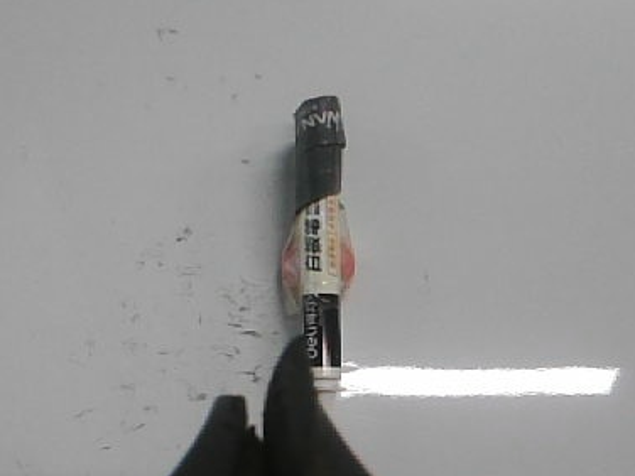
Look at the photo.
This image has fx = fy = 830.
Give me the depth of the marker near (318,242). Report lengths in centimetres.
31.9

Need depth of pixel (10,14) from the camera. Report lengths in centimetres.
36.1

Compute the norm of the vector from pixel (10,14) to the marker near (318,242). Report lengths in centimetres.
17.3

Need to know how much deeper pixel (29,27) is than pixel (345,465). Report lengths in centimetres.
26.3

